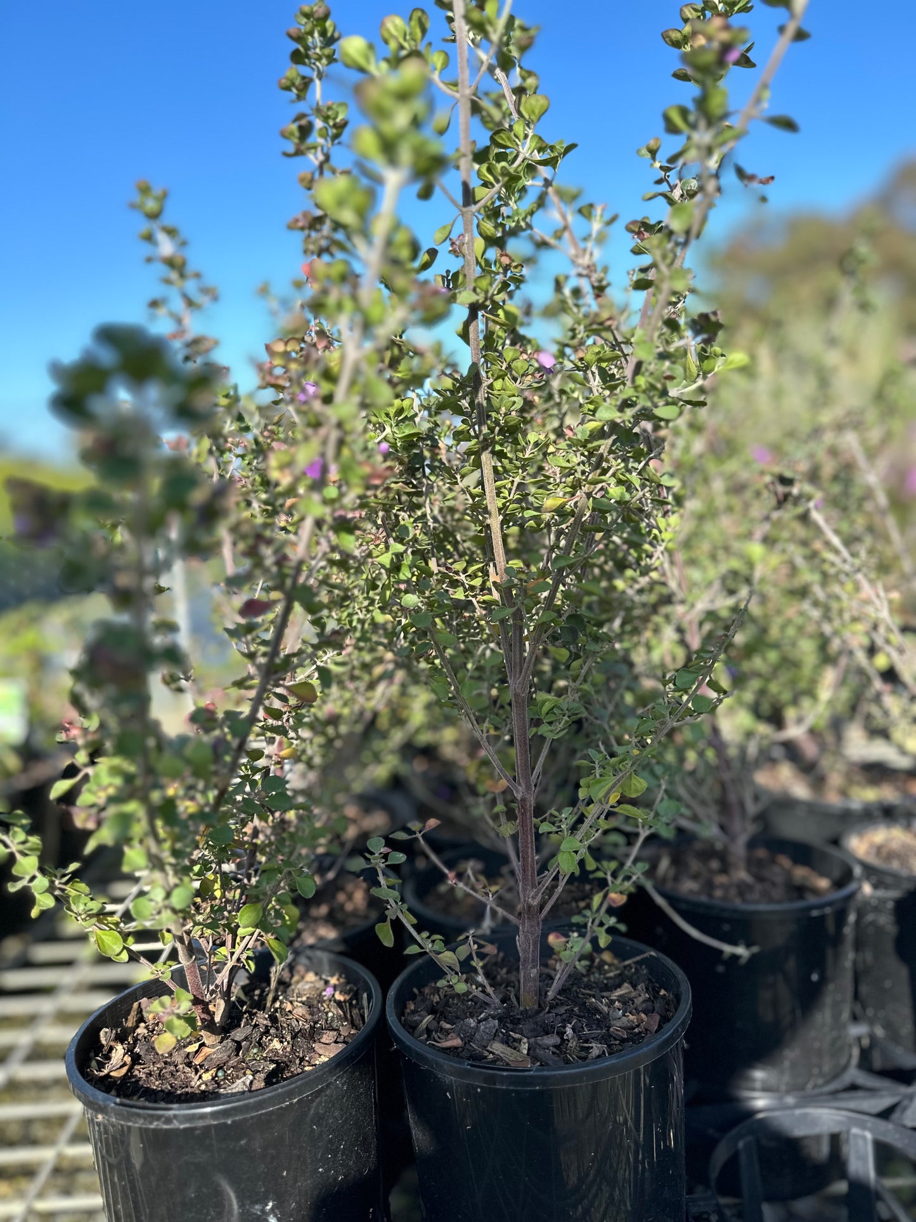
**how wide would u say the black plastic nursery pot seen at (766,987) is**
205 millimetres.

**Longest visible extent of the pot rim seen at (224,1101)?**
175 millimetres.

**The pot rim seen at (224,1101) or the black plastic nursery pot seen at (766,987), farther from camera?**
The black plastic nursery pot.

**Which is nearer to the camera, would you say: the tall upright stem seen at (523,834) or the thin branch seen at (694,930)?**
The tall upright stem.

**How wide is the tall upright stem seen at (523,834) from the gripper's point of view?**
10 millimetres.

